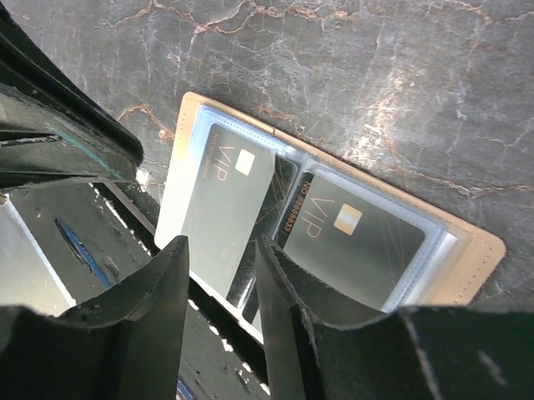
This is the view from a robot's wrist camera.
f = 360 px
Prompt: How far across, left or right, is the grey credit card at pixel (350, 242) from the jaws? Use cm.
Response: 5.3 right

